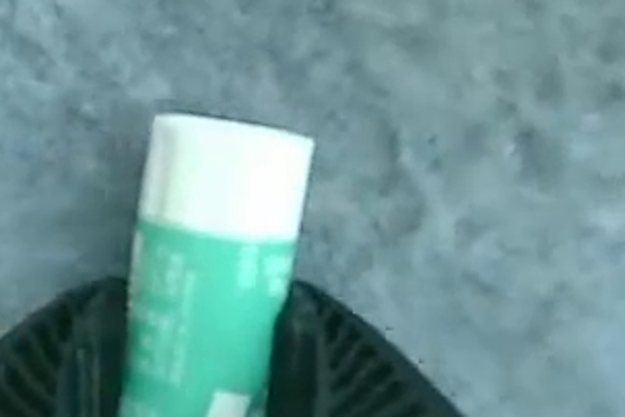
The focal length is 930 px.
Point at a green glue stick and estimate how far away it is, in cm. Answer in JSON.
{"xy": [203, 259], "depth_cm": 11.5}
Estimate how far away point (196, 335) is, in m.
0.115
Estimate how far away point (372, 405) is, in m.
0.100
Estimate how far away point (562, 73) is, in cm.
13.8
